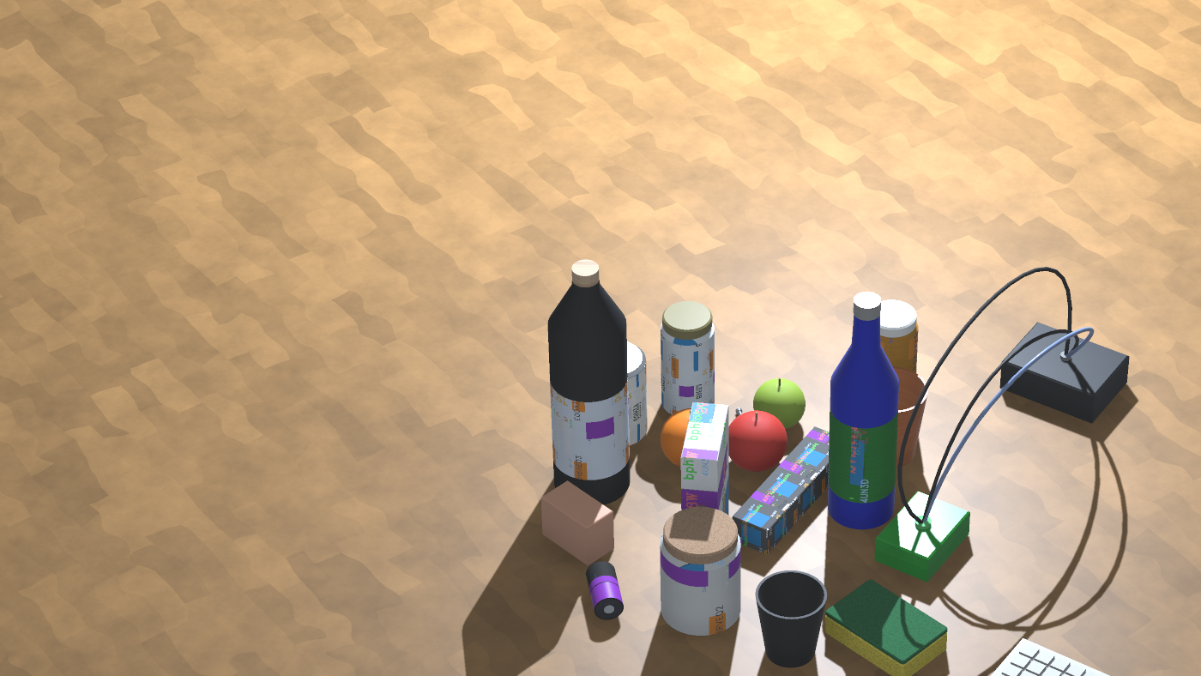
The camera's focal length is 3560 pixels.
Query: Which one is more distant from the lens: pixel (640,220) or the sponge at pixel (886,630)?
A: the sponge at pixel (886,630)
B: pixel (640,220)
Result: B
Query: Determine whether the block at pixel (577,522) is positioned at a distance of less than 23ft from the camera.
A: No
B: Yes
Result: B
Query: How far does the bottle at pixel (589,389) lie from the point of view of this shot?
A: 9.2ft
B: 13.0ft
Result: B
